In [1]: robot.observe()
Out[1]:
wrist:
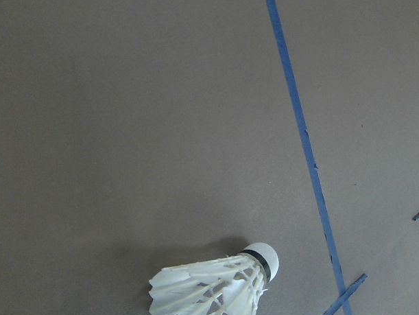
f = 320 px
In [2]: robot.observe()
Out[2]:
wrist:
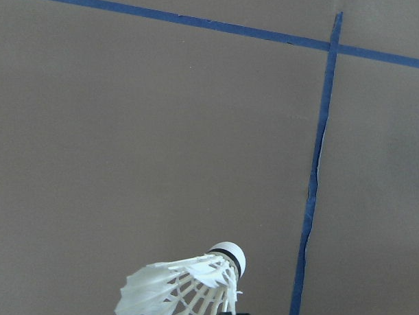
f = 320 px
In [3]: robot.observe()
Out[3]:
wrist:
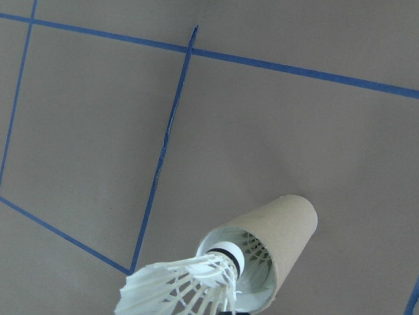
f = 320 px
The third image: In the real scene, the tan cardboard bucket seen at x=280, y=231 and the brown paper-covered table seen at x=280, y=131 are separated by 192 millimeters, point to point.
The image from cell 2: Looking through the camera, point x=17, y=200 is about 330 millimeters away.
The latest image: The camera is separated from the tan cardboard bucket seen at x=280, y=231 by 291 millimeters.
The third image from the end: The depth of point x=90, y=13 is 170 millimeters.
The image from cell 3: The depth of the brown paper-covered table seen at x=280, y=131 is 449 millimeters.
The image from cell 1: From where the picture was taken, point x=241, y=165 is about 232 millimeters away.
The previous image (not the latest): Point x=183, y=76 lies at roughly 341 millimeters from the camera.
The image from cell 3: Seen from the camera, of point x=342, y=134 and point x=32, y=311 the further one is point x=32, y=311.
